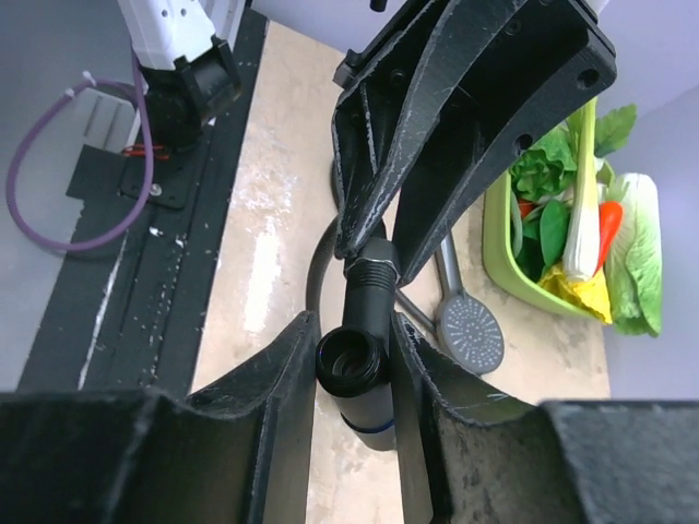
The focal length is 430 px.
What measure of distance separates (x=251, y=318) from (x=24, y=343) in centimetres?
21.8

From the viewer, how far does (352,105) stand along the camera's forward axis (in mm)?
200

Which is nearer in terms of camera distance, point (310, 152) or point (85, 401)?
point (85, 401)

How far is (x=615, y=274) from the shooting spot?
68.0 centimetres

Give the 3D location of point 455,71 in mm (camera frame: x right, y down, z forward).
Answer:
(36, -73, 158)

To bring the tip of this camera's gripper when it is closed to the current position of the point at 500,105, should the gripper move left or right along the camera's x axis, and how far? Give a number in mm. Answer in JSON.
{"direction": "right", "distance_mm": 61}

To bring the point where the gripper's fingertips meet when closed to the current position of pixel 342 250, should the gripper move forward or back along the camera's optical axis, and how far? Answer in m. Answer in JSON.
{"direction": "forward", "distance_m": 0.026}

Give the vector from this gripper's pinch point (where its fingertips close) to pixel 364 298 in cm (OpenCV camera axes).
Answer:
(0.4, -0.7, 1.0)

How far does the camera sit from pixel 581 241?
24.79 inches

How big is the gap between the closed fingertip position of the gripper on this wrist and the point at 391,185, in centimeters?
5.6

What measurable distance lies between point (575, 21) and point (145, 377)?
0.458 m

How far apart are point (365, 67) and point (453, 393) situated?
0.164 metres

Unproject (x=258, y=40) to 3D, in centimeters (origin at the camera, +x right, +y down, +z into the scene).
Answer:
(-14.9, -34.0, 63.7)

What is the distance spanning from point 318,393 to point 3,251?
356mm

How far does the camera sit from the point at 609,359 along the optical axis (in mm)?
782

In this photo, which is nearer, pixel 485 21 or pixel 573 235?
pixel 485 21

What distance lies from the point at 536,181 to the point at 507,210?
81mm

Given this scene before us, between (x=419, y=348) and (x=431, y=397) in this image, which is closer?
(x=431, y=397)

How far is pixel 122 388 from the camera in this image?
1.396 feet

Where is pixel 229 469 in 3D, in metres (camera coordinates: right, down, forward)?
(-0.016, 0.026, 0.054)

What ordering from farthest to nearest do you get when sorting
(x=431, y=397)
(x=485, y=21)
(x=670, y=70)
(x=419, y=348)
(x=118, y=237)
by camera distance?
(x=670, y=70) > (x=118, y=237) > (x=485, y=21) > (x=419, y=348) > (x=431, y=397)

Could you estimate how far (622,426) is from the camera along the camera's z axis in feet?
0.105

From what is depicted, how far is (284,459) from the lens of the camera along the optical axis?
7.8cm

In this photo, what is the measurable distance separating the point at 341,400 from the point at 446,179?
0.342ft

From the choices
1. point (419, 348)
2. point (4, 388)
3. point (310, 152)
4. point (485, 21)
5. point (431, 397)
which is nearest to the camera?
point (431, 397)

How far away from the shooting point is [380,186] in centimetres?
16.8

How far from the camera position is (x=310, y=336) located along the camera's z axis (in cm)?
12.1
